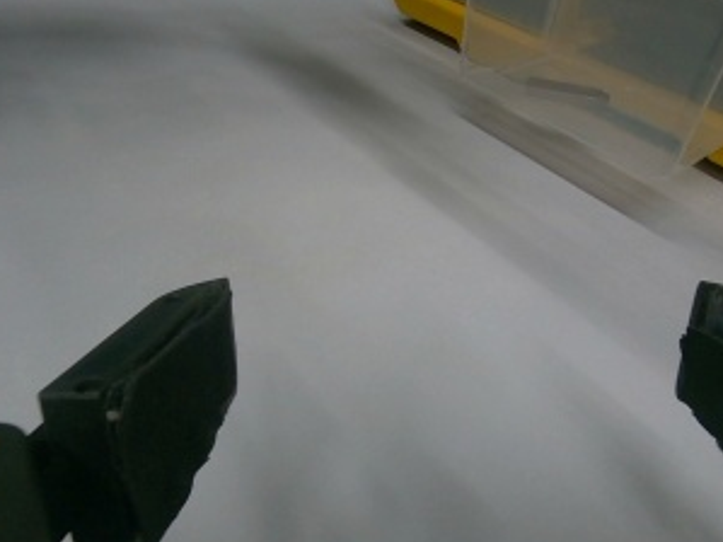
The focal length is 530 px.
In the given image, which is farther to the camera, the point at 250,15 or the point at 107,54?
the point at 250,15

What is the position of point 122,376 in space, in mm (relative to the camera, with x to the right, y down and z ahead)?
(-29, 13, 66)

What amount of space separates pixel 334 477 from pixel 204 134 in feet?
0.60

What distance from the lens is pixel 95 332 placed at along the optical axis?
0.16m

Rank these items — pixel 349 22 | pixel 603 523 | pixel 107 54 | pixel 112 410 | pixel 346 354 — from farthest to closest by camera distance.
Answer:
pixel 349 22 → pixel 107 54 → pixel 346 354 → pixel 603 523 → pixel 112 410

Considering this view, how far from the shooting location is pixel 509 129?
0.876ft

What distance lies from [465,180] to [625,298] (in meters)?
0.09

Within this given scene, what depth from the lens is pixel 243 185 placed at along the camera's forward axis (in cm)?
22.5

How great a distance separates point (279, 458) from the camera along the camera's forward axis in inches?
5.30

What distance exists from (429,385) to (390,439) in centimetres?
2.1

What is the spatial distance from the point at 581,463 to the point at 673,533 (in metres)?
0.03

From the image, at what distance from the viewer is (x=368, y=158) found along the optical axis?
0.24 m

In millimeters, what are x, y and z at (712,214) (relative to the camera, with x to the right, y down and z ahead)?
(152, -25, 216)

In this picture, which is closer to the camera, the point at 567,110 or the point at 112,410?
the point at 112,410

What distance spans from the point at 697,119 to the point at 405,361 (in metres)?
0.13

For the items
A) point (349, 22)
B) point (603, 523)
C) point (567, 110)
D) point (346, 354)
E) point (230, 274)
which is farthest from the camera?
point (349, 22)

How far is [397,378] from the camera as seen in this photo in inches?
6.03

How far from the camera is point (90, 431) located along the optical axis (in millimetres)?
63

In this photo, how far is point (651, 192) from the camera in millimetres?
228

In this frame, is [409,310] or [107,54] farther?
[107,54]

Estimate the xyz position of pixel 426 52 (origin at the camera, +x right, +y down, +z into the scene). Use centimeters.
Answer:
(4.3, -14.2, 34.0)

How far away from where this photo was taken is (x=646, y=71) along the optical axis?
0.18 m
